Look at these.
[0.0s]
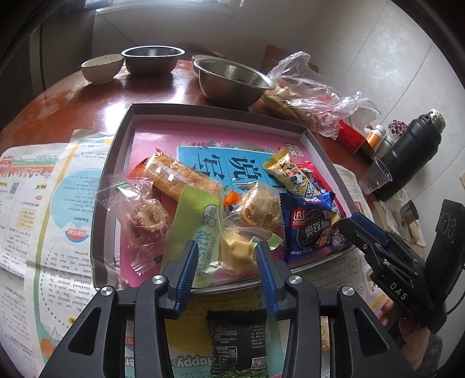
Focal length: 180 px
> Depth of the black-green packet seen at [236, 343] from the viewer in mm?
104 millimeters
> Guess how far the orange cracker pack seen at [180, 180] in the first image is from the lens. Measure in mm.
152 millimeters
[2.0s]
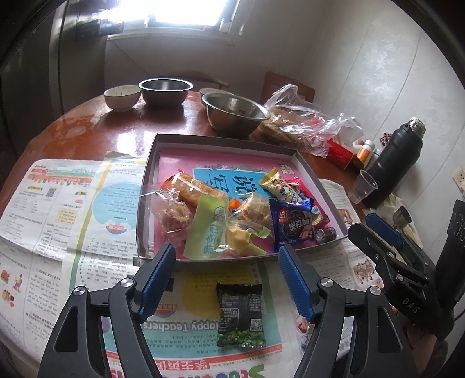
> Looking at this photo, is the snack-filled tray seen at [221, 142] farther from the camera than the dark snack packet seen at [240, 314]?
yes
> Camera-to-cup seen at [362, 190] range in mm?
358 millimeters
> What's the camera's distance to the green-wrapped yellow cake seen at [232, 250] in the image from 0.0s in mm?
127 millimeters
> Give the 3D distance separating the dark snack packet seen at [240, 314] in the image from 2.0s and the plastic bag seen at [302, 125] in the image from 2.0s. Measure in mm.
409 millimeters
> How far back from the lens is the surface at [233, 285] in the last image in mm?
184 millimeters
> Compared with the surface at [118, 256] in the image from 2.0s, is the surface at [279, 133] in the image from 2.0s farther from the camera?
yes
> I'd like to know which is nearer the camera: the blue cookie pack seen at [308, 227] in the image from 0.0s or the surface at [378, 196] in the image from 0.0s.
the blue cookie pack seen at [308, 227] in the image from 0.0s
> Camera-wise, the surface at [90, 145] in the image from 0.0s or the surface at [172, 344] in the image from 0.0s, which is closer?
the surface at [172, 344] in the image from 0.0s
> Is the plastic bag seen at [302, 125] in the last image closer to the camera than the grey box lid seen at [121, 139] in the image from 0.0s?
no
